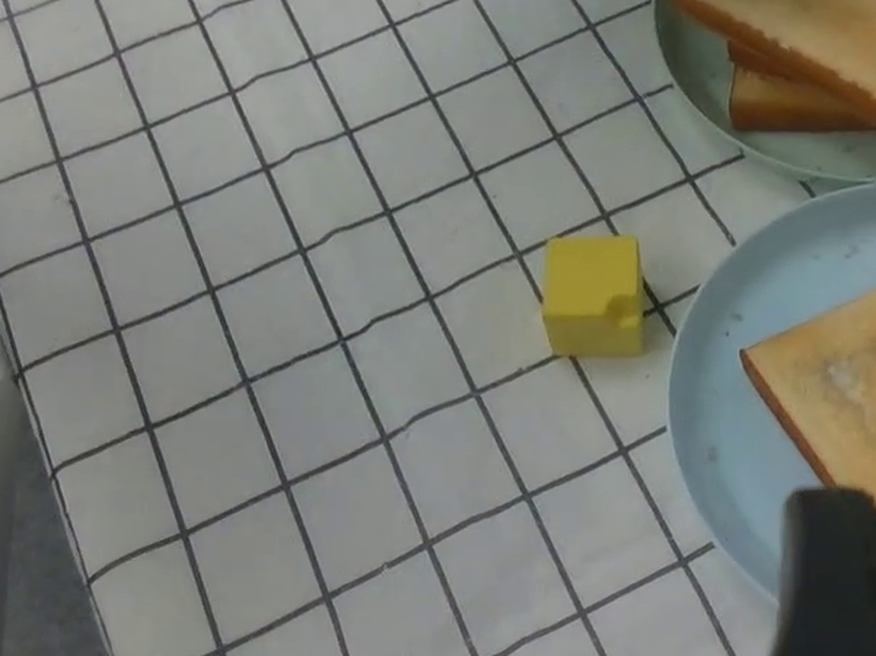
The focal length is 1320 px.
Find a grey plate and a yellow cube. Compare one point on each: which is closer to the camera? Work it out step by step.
Grey plate: pixel (821, 155), depth: about 55.4 cm
Yellow cube: pixel (593, 264), depth: about 50.0 cm
Compare the depths: 50.0 < 55.4
Closer: yellow cube
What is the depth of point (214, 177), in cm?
58.0
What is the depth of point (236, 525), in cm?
49.5
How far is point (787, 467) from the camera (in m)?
0.486
